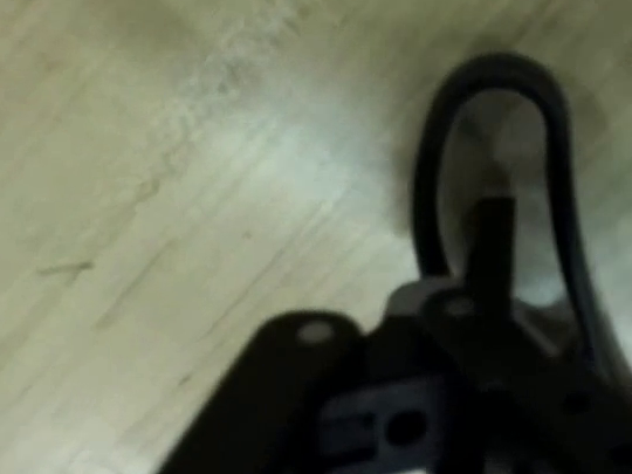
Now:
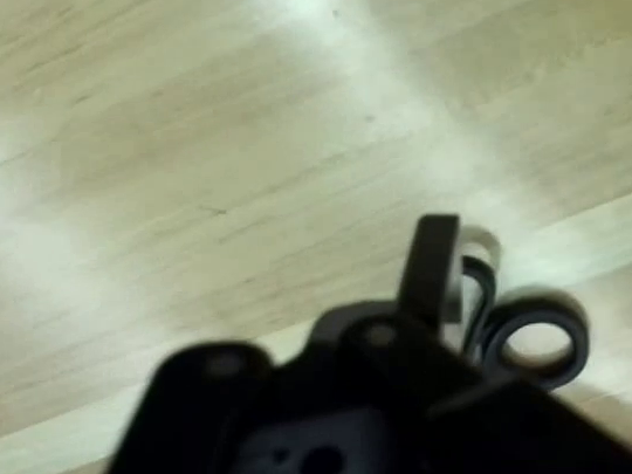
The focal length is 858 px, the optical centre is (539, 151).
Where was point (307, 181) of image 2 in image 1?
[201, 146]
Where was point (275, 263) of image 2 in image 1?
[212, 329]
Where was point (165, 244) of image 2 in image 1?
[14, 365]
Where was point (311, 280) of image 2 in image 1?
hidden
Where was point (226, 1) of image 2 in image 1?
out of view
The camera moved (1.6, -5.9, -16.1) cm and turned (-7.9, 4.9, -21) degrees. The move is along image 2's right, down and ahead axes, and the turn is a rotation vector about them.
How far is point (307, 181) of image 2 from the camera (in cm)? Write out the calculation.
In image 1: (201, 146)
Lens distortion: small
With the camera's turn undone = (201, 146) rotated by (7.9, -4.9, 21) degrees = (155, -116)
Disparity in y = -116 - 181 = -297 px
Pixels from centre = -116 - 151 = -267 px
Depth = (focal length × move down - pixels from centre × move ahead) / disparity = (858 × (-5.9) - (-267) × (-16.1)) / (-297) = (-5062.2 - 4298.7) / (-297) = -9360.9 / (-297) = 31.5 cm
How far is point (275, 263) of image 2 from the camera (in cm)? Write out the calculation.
In image 1: (212, 329)
Lens distortion: small
With the camera's turn undone = (212, 329) rotated by (7.9, -4.9, 21) degrees = (108, 70)
Disparity in y = 70 - 263 = -193 px
Pixels from centre = 70 - 151 = -81 px
Depth = (focal length × move down - pixels from centre × move ahead) / disparity = (858 × (-5.9) - (-81) × (-16.1)) / (-193) = (-5062.2 - 1304.1) / (-193) = -6366.3 / (-193) = 33.0 cm
